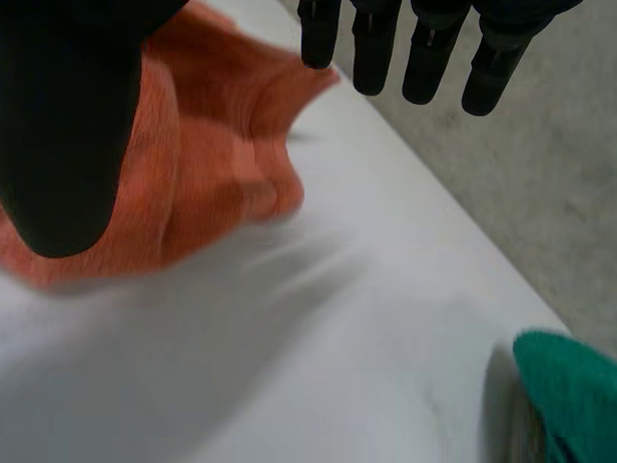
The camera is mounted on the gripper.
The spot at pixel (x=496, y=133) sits 55.7 cm from the camera.
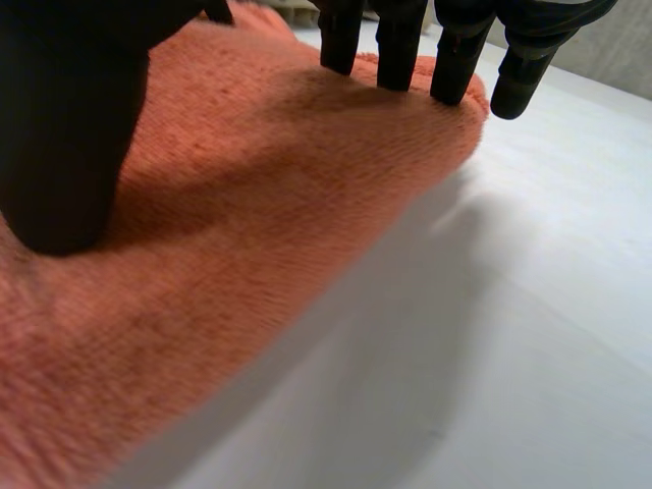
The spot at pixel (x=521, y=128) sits 30.6 cm from the camera.
